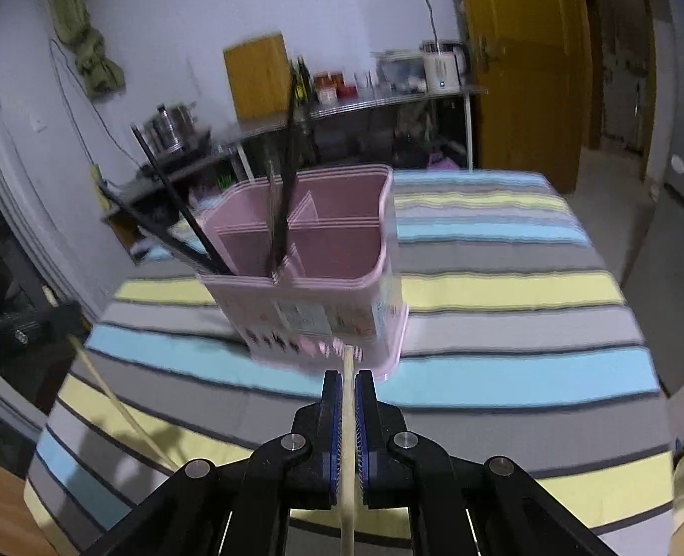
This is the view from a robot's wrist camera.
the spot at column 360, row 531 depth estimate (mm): 154
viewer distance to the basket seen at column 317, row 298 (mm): 191
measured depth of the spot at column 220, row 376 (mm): 277
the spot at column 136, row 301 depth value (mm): 413
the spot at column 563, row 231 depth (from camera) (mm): 316
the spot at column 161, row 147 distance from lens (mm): 1141
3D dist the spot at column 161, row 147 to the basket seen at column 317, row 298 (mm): 1390
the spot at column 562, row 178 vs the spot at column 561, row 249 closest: spot at column 561, row 249
